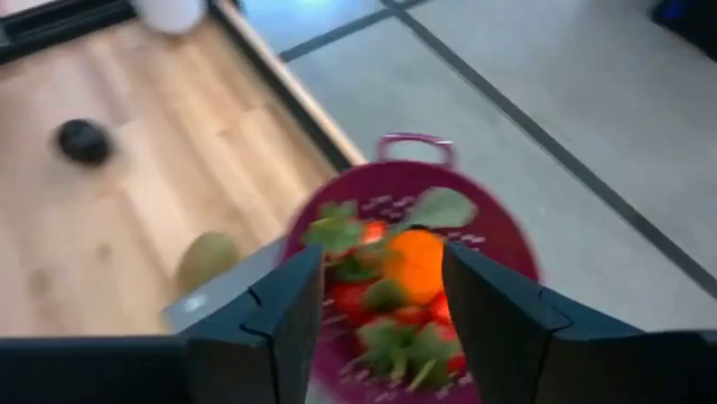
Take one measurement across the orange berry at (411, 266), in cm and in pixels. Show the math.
True size ≈ 4.2 cm
Edge pixels: (411, 229), (411, 302)
Apparent size = 302 - 229 = 73 px
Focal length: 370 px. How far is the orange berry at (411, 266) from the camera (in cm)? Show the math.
Depth = focal length × true size / apparent size = 370 × 4.2 / 73 = 21.3 cm
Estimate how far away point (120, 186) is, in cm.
44.8
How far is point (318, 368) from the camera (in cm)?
18.8
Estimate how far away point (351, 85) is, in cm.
168.8
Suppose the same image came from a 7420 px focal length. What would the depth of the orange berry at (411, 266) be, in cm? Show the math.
Depth = focal length × true size / apparent size = 7420 × 4.2 / 73 = 426.9 cm
